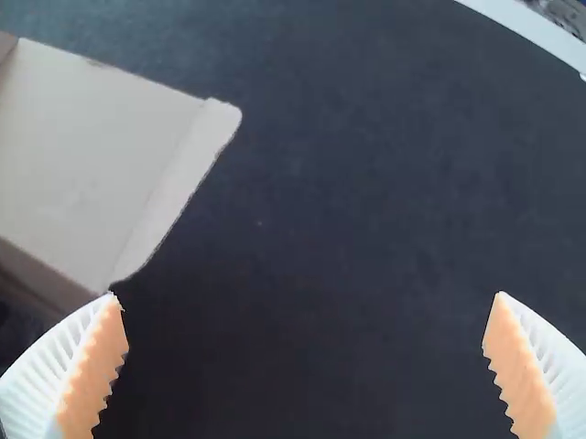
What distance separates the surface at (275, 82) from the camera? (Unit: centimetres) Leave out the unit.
49.6
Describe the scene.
A pale cardboard box or flap sits at the left on a dark, plain surface. Two white and orange gripper fingers reach in from the lower corners, with nothing between them. A white strip crosses the top right corner.
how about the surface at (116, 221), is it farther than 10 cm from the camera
Yes.
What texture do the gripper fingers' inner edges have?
Ridged, with a sawtooth look
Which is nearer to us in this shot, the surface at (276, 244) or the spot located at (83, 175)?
spot located at (83, 175)
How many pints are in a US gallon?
Eight pints
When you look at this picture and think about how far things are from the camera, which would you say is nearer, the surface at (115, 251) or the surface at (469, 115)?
surface at (115, 251)
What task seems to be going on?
The open gripper may be about to handle the cardboard item, though the exact task isn't clear.
